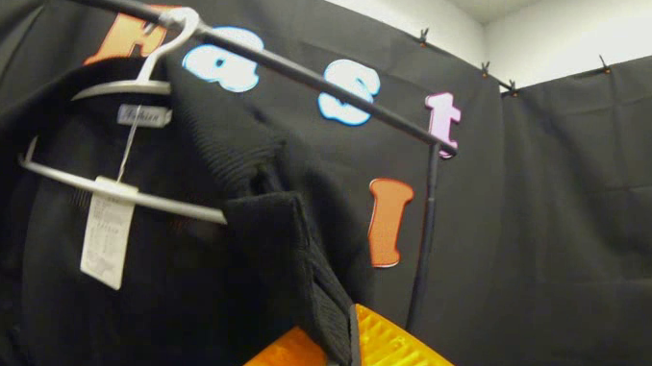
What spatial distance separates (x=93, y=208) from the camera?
207mm

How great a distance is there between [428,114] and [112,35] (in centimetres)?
113.6

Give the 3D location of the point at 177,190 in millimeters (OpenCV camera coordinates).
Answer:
(-116, 9, 221)

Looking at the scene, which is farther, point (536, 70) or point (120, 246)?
point (536, 70)

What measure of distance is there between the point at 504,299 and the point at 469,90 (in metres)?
1.02

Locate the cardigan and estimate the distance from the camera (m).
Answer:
[287, 248], 0.116 m

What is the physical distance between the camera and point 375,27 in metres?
1.03

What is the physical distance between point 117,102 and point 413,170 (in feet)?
3.02

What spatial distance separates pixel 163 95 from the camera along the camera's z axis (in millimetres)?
216

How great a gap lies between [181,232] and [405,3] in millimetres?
2008

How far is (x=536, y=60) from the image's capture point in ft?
4.82

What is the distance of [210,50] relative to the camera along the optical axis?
0.80m

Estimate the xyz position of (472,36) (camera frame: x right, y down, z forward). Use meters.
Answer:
(1.096, -1.230, 1.861)

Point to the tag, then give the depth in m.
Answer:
[104,239], 0.206 m

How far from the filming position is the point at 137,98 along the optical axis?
21.7 centimetres

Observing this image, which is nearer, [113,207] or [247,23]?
[113,207]

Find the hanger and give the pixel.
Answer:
[137,85]

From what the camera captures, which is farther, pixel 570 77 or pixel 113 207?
pixel 570 77

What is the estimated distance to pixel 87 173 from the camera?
0.21 m

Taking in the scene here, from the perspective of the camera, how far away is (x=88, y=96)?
0.21 meters
